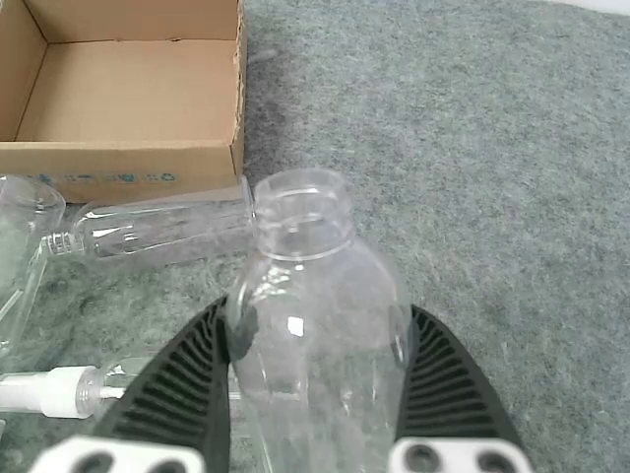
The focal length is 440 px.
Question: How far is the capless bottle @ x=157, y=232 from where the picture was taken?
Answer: Somewhere near 265 mm.

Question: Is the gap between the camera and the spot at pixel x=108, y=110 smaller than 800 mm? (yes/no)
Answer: yes

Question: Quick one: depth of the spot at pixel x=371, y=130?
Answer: 312 mm from the camera.

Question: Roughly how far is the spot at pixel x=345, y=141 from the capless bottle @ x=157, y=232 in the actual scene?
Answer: About 137 mm, straight-line.

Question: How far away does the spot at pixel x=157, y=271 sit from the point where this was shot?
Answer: The camera is 263 mm from the spot at pixel x=157, y=271.

